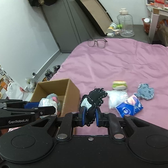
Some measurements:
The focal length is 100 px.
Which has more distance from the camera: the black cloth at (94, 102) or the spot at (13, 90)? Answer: Probably the spot at (13, 90).
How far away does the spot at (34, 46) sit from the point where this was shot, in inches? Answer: Around 48.8 inches.
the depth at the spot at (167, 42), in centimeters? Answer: 56.2 centimeters, roughly.
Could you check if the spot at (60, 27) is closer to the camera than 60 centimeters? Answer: no
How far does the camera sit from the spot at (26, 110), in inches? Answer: The depth is 5.2 inches.
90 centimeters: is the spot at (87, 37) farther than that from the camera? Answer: yes
